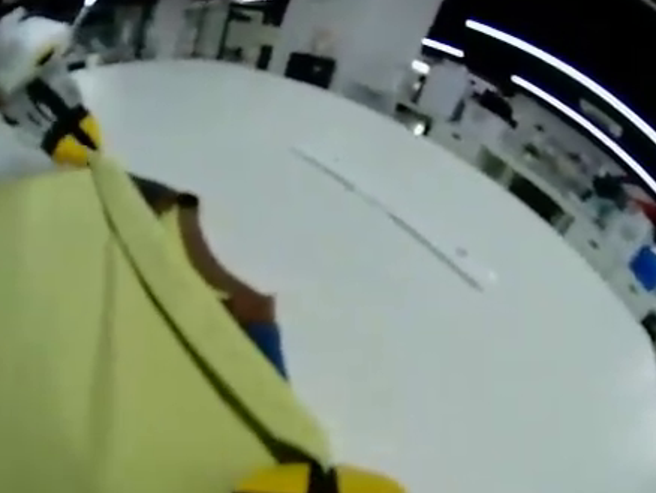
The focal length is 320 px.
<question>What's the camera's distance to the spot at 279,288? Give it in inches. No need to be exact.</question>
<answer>7 inches</answer>
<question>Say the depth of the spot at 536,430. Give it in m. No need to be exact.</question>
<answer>0.16 meters</answer>
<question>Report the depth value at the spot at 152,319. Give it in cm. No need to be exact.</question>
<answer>14 centimeters</answer>
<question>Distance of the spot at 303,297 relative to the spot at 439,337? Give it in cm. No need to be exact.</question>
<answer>10 centimeters</answer>
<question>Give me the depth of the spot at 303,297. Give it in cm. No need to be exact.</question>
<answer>19 centimeters</answer>
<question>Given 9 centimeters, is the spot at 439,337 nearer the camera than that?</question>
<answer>no</answer>
